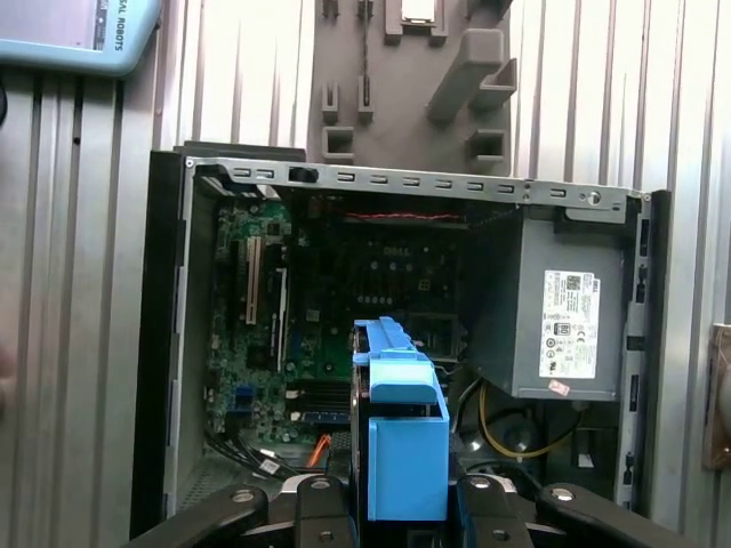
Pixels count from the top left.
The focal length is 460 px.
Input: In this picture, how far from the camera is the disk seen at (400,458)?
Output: ~11.3 centimetres
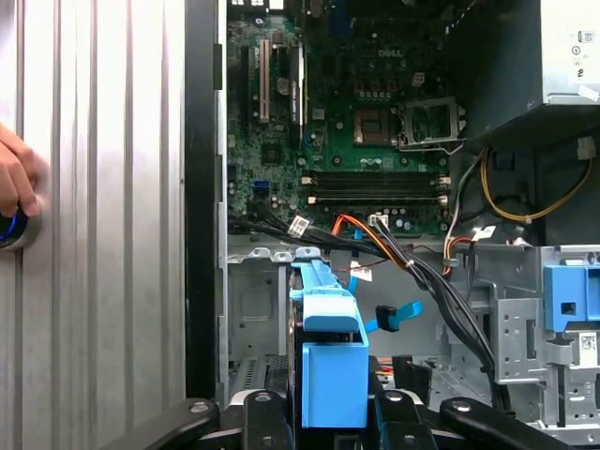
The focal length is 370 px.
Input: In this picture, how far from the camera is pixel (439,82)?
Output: ~41.0 centimetres
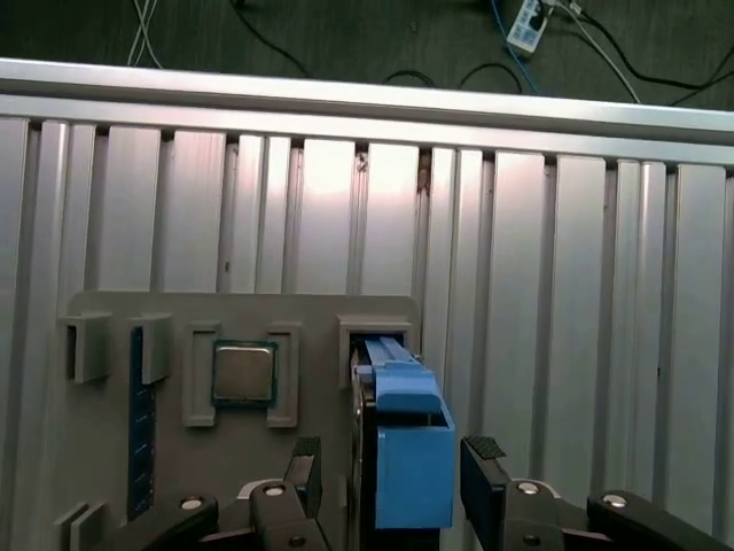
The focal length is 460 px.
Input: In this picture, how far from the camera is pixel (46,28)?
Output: ~112.3 centimetres
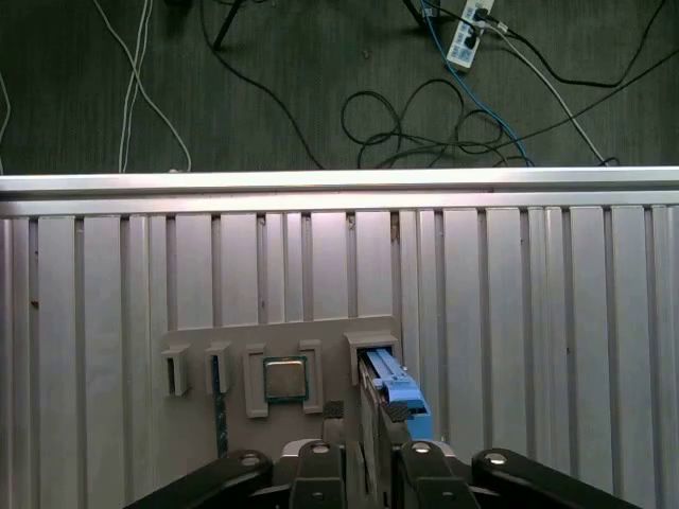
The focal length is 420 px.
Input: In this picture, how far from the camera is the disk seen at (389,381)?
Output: ~23.8 centimetres
